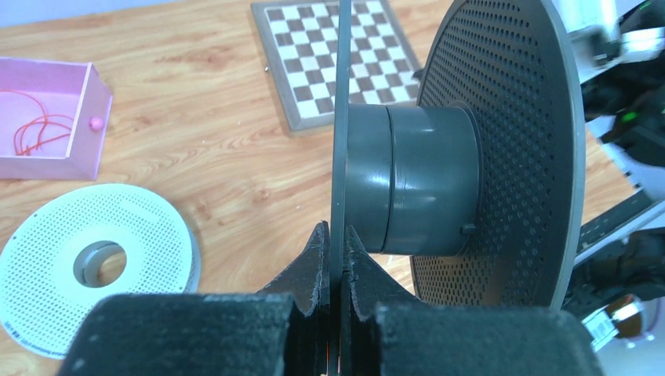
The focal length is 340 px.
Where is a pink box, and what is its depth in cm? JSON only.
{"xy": [65, 85], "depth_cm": 50.0}
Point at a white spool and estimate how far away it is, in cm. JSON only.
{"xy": [107, 218], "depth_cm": 40.5}
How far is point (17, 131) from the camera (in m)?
0.480
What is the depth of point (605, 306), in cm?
56.4
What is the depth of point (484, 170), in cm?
14.4
